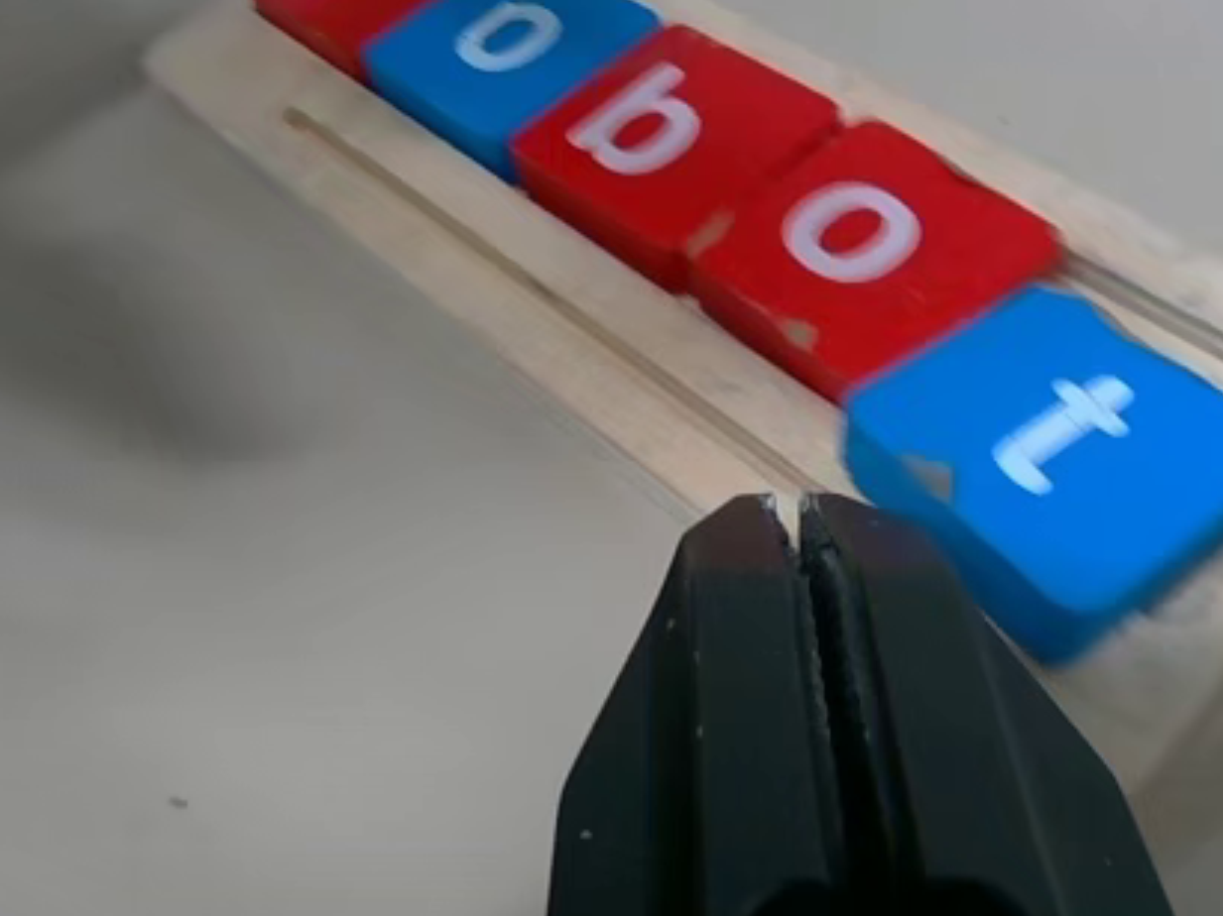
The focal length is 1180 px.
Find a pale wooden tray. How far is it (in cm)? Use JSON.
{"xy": [617, 352], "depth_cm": 13.8}
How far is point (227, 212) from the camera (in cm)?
16.2
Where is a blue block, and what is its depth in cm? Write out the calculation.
Pixel: (1075, 465)
Edges: (946, 336), (1182, 572)
Apparent size = √((1182 − 946)² + (572 − 336)²) = 334 px
True size ≈ 3.3 cm
Distance from the camera = focal length × true size ÷ apparent size = 1180 × 3.3 ÷ 334 = 11.7 cm
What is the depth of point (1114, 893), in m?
0.061
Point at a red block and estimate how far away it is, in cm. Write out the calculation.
Pixel: (870, 251)
Edges: (735, 331), (974, 185)
Apparent size = √((974 − 735)² + (331 − 185)²) = 280 px
True size ≈ 3.2 cm
Distance from the camera = focal length × true size ÷ apparent size = 1180 × 3.2 ÷ 280 = 13.5 cm
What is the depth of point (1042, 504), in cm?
11.0
